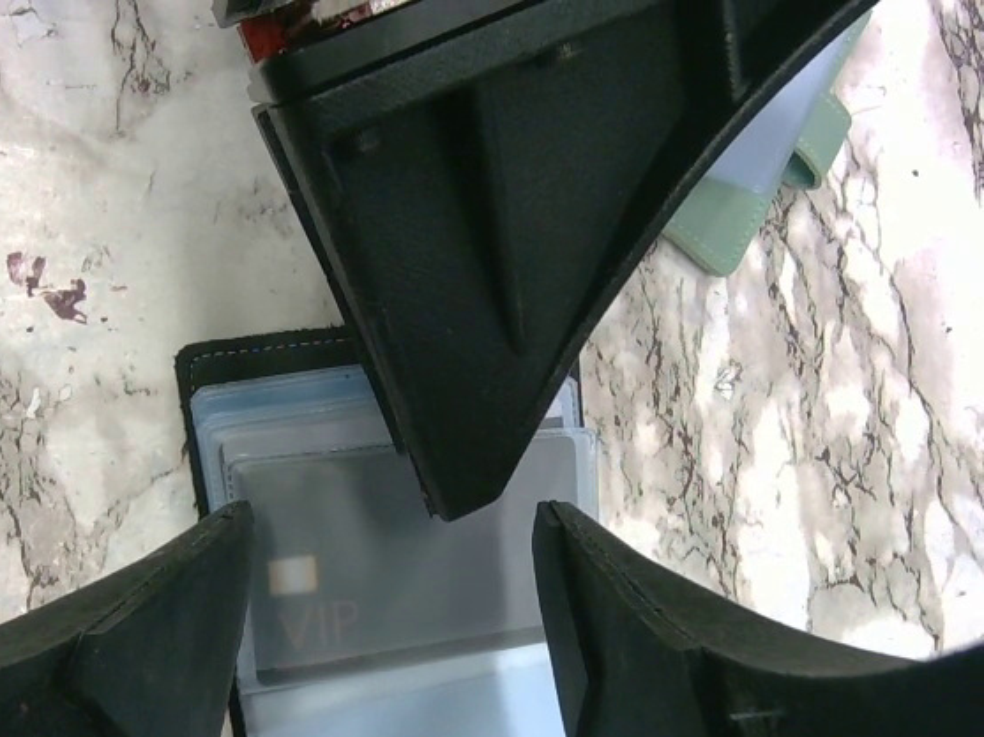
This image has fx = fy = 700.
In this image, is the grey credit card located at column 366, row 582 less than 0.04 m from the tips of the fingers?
yes
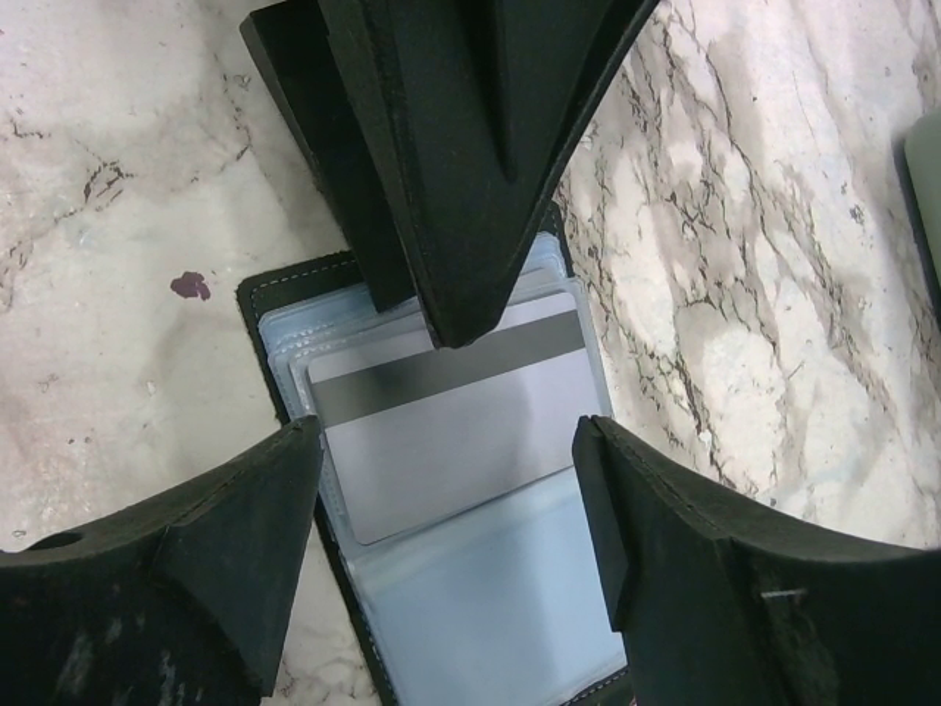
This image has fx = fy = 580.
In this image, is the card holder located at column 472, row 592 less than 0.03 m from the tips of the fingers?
no
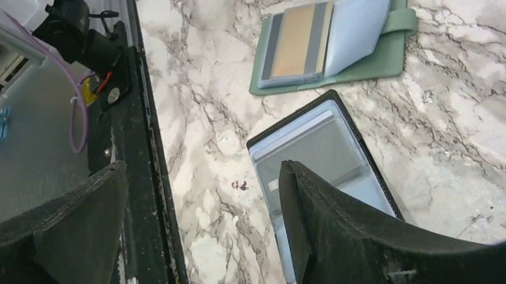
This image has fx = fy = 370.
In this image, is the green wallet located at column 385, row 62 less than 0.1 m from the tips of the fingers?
no
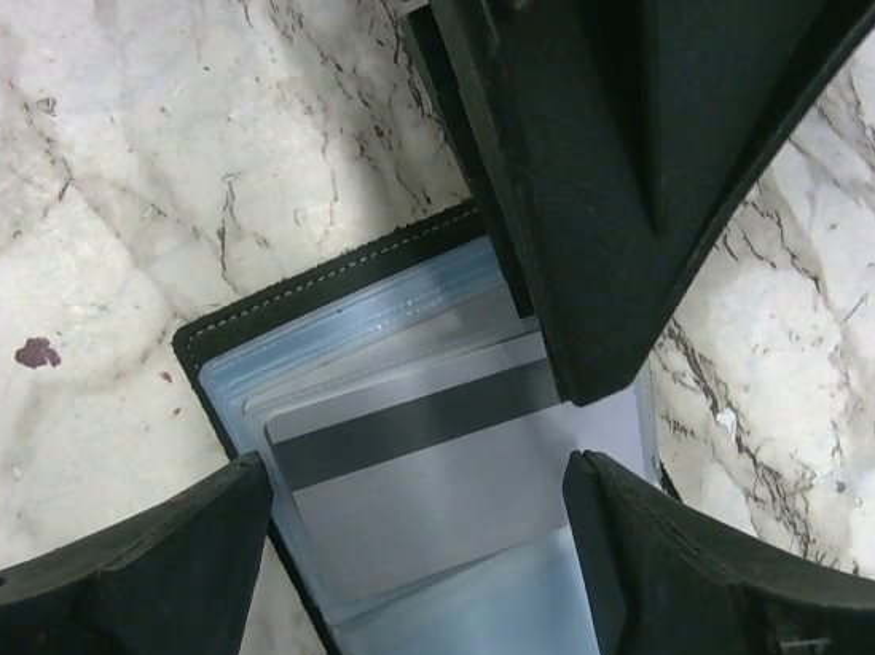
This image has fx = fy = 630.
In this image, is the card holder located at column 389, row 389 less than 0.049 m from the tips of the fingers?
yes
